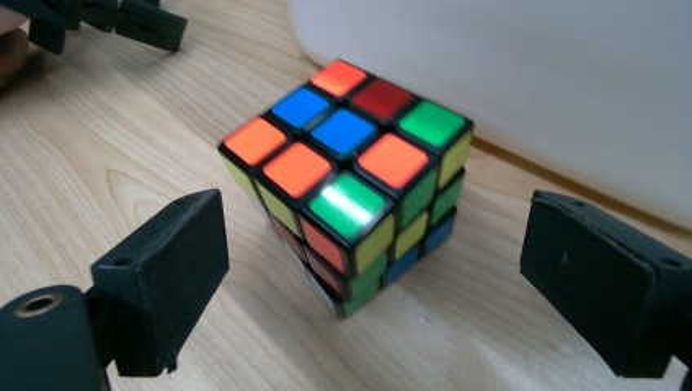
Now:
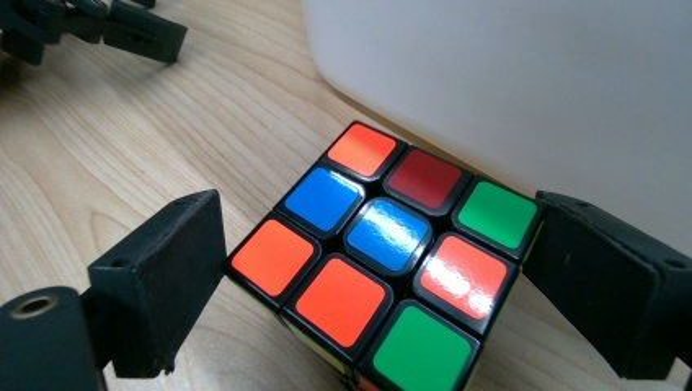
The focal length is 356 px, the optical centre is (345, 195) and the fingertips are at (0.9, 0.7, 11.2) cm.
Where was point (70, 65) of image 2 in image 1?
[86, 58]
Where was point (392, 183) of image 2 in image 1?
[355, 100]
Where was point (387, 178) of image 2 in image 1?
[352, 97]
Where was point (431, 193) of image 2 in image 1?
[384, 107]
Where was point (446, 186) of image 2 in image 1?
[397, 104]
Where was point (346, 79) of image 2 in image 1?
[323, 49]
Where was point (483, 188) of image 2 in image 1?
[427, 107]
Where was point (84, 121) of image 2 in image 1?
[99, 101]
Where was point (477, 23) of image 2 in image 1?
out of view
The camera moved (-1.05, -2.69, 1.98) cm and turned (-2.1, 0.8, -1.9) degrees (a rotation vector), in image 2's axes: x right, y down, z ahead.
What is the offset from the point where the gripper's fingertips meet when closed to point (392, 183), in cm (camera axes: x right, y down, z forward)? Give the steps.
In image 1: (355, 100)
Lens distortion: small
With the camera's turn undone = (355, 100) rotated by (2.1, -0.8, 1.9) degrees = (354, 86)
Disparity in y = 86 - 183 = -97 px
Pixels from centre = 86 - 195 = -109 px
Depth = (focal length · move down - pixels from centre · move ahead) / disparity = (356 · (-2.69) - (-109) · 1.98) / (-97) = (-957.64 - (-215.82)) / (-97) = -741.82 / (-97) = 7.6 cm
Right of the camera = (x - centre x) · depth / focal length = (392 - 345) · 7.6 / 356 = 1.0 cm
Down from the camera = (y - centre y) · depth / focal length = (183 - 195) · 7.6 / 356 = -0.3 cm
From the fingertips = (right, down, depth) - fingertips = (1.0, -0.3, 7.6) - (0.9, 0.7, 11.2) = (0.1, -1.0, -3.6) cm
If I closed now, would that point be between the fingertips? no
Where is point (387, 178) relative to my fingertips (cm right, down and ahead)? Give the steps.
In image 1: (352, 97)
Lens distortion: small
With the camera's turn undone = (352, 97) rotated by (2.1, -0.8, 1.9) degrees = (351, 83)
Disparity in y = 83 - 178 = -95 px
Pixels from centre = 83 - 195 = -112 px
Depth = (focal length · move down - pixels from centre · move ahead) / disparity = (356 · (-2.69) - (-112) · 1.98) / (-95) = (-957.64 - (-221.76)) / (-95) = -735.88 / (-95) = 7.7 cm
Right of the camera = (x - centre x) · depth / focal length = (387 - 345) · 7.7 / 356 = 0.9 cm
Down from the camera = (y - centre y) · depth / focal length = (178 - 195) · 7.7 / 356 = -0.4 cm
From the fingertips = (right, down, depth) - fingertips = (0.9, -0.4, 7.7) - (0.9, 0.7, 11.2) = (0.0, -1.1, -3.5) cm
If I closed now, would that point be between the fingertips? no
